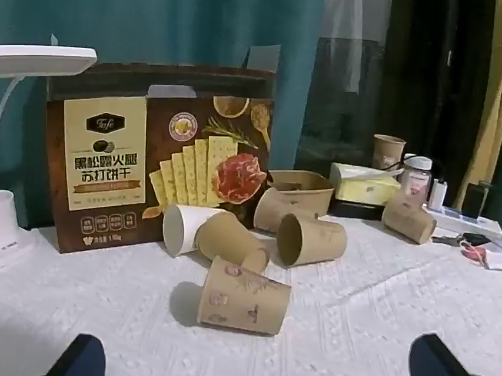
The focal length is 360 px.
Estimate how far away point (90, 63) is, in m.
0.353
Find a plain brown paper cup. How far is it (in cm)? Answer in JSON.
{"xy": [303, 241], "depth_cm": 46.9}
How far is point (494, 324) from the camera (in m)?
0.404
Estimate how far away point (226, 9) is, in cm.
53.5
